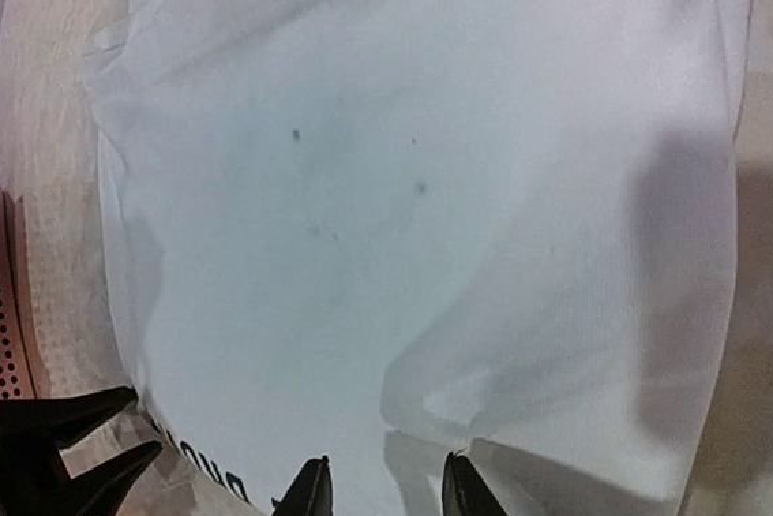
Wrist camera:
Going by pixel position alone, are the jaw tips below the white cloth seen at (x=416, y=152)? Yes.
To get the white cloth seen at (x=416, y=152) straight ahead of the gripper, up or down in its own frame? Up.
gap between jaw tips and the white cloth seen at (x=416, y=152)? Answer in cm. Roughly 7.5 cm.
